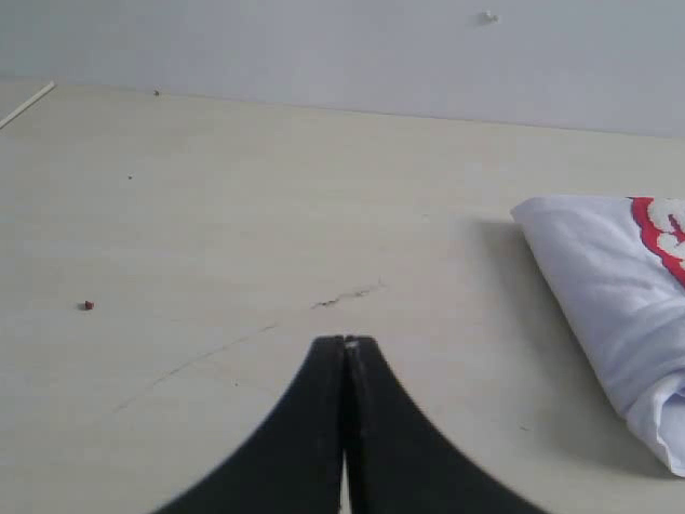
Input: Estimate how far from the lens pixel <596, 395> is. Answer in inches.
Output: 13.2 inches.
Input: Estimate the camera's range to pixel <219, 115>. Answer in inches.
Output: 24.7 inches.
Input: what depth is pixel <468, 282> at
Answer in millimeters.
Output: 413 millimeters.
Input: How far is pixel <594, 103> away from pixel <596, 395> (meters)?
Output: 0.443 meters.
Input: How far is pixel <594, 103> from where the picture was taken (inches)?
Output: 25.6 inches.
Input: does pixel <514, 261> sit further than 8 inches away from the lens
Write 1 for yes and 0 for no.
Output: 1
